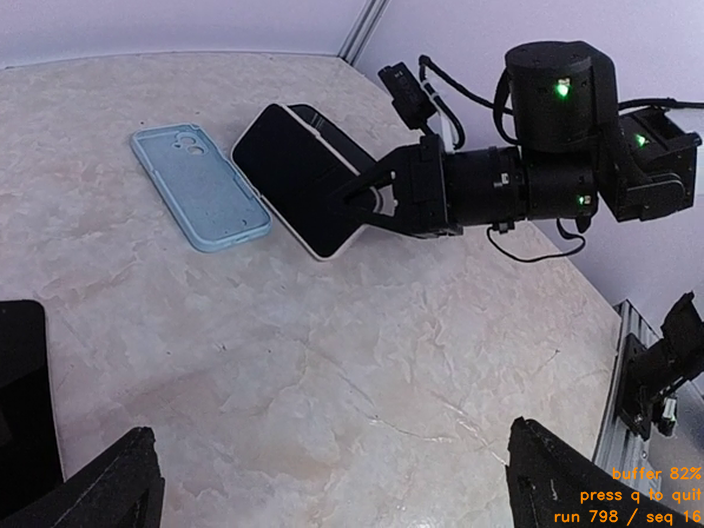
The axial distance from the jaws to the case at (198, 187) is 0.272 meters.
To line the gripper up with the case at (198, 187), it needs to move 0.111 meters to the left.
